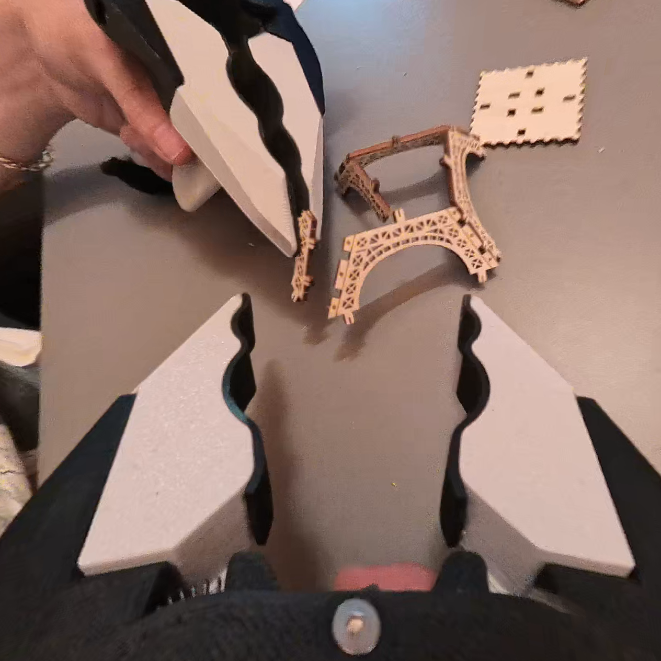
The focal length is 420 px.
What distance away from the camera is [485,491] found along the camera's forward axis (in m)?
0.068

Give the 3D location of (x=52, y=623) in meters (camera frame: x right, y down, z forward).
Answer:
(-0.035, 0.037, 0.055)

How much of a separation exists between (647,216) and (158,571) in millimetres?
185

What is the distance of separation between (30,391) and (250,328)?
0.202 metres

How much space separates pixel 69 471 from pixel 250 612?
43 millimetres

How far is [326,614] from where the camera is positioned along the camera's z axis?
0.166 ft

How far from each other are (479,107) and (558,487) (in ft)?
0.618

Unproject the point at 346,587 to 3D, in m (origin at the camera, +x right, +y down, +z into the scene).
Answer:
(0.006, 0.085, 0.139)

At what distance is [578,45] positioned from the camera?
0.636ft

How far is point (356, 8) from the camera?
26.8 centimetres

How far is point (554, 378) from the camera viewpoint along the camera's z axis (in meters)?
0.091

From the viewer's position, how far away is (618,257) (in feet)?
0.488

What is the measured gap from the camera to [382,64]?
0.783 ft

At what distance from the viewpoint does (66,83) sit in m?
0.207

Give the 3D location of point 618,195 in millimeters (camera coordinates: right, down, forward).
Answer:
(114, -53, 158)

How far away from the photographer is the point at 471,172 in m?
0.187

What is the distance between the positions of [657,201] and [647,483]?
13.2 cm
